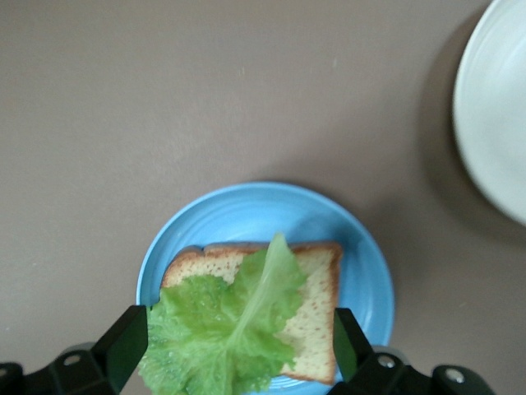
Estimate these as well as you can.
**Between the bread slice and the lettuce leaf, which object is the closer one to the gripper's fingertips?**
lettuce leaf

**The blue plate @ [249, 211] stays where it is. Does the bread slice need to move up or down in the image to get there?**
up

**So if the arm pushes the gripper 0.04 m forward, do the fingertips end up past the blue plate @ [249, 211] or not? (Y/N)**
N

